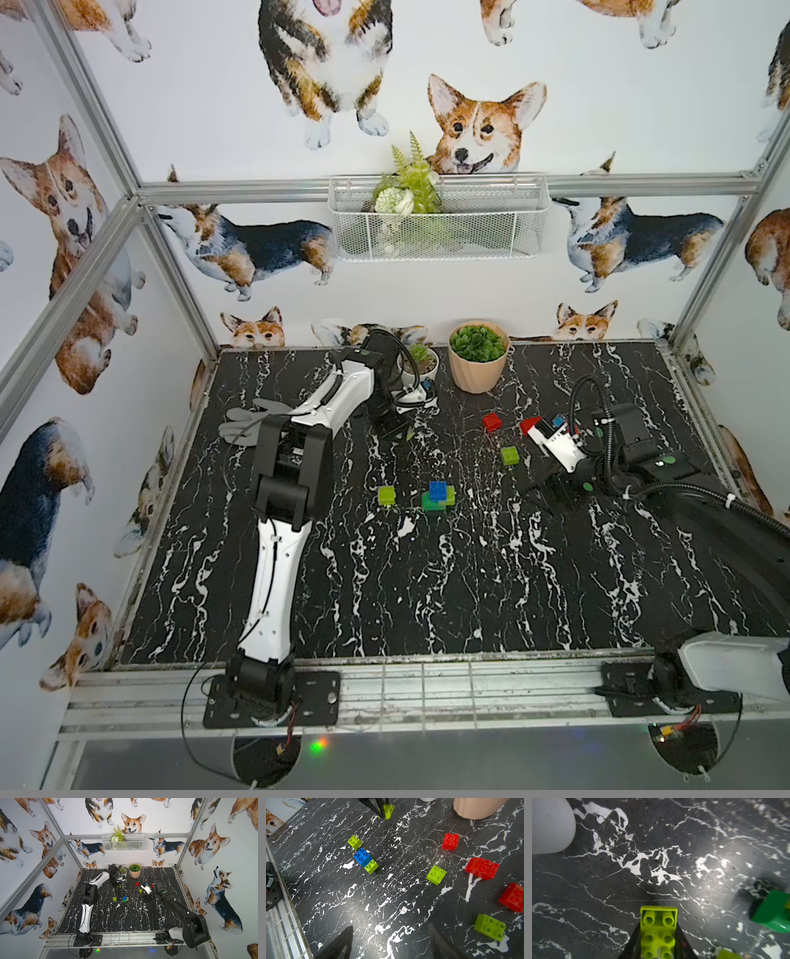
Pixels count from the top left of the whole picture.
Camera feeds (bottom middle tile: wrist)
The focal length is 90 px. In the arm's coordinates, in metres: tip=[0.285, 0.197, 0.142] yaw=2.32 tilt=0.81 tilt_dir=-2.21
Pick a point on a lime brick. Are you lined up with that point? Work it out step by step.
Lime brick: pixel (371, 866)
Spot straight below the gripper: (402, 921)
Error right in the picture ≈ -0.069 m
Error up in the picture ≈ 0.121 m
Picture right, in the arm's axes = (cos(yaw), sin(yaw)) = (cos(2.32), sin(2.32)) = (-0.681, 0.732)
Picture up, in the arm's axes = (-sin(yaw), cos(yaw)) = (-0.732, -0.681)
Move = error right × picture right + error up × picture up = -0.069 × (-0.681, 0.732) + 0.121 × (-0.732, -0.681) = (-0.042, -0.133) m
New position = tip + move = (0.285, 0.197) + (-0.042, -0.133) = (0.243, 0.064) m
Distance to move = √((-0.042)² + (-0.133)²) = 0.139 m
Lined up (within 0.02 m)? 0.139 ≥ 0.02, so no
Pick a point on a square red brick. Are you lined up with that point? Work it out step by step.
Square red brick: pixel (450, 841)
Spot straight below the gripper: (402, 921)
Error right in the picture ≈ 0.129 m
Error up in the picture ≈ 0.178 m
Picture right, in the arm's axes = (cos(yaw), sin(yaw)) = (cos(2.32), sin(2.32)) = (-0.681, 0.732)
Picture up, in the arm's axes = (-sin(yaw), cos(yaw)) = (-0.732, -0.681)
Move = error right × picture right + error up × picture up = 0.129 × (-0.681, 0.732) + 0.178 × (-0.732, -0.681) = (-0.218, -0.027) m
New position = tip + move = (0.285, 0.197) + (-0.218, -0.027) = (0.067, 0.170) m
Distance to move = √((-0.218)² + (-0.027)²) = 0.220 m
Lined up (within 0.02 m)? 0.220 ≥ 0.02, so no
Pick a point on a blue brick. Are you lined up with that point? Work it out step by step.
Blue brick: pixel (362, 855)
Spot straight below the gripper: (402, 921)
Error right in the picture ≈ -0.087 m
Error up in the picture ≈ 0.138 m
Picture right, in the arm's axes = (cos(yaw), sin(yaw)) = (cos(2.32), sin(2.32)) = (-0.681, 0.732)
Picture up, in the arm's axes = (-sin(yaw), cos(yaw)) = (-0.732, -0.681)
Move = error right × picture right + error up × picture up = -0.087 × (-0.681, 0.732) + 0.138 × (-0.732, -0.681) = (-0.042, -0.158) m
New position = tip + move = (0.285, 0.197) + (-0.042, -0.158) = (0.243, 0.039) m
Distance to move = √((-0.042)² + (-0.158)²) = 0.163 m
Lined up (within 0.02 m)? 0.163 ≥ 0.02, so no
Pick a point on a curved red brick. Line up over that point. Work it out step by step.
Curved red brick: pixel (482, 868)
Spot straight below the gripper: (402, 921)
Error right in the picture ≈ 0.177 m
Error up in the picture ≈ 0.103 m
Picture right, in the arm's axes = (cos(yaw), sin(yaw)) = (cos(2.32), sin(2.32)) = (-0.681, 0.732)
Picture up, in the arm's axes = (-sin(yaw), cos(yaw)) = (-0.732, -0.681)
Move = error right × picture right + error up × picture up = 0.177 × (-0.681, 0.732) + 0.103 × (-0.732, -0.681) = (-0.196, 0.059) m
New position = tip + move = (0.285, 0.197) + (-0.196, 0.059) = (0.089, 0.256) m
Distance to move = √((-0.196)² + 0.059²) = 0.205 m
Already lined up (within 0.02 m)? 0.205 ≥ 0.02, so no
